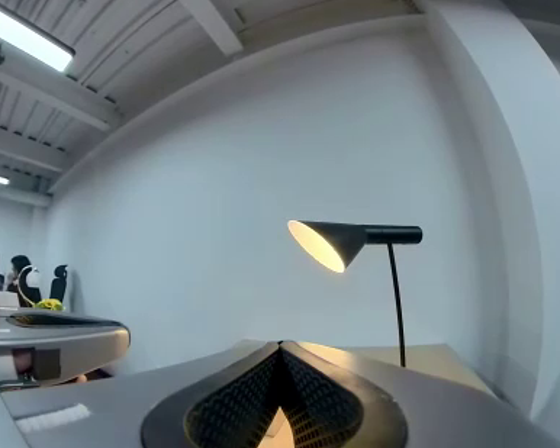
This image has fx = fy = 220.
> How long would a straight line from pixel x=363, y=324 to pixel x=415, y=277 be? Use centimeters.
32.2 cm
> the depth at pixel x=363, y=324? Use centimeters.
92.9 cm
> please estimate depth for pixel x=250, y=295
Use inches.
46.8 in
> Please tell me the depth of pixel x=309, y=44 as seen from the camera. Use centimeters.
128.6 cm
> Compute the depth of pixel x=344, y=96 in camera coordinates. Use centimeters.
114.9 cm
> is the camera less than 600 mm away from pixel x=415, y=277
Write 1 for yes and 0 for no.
0
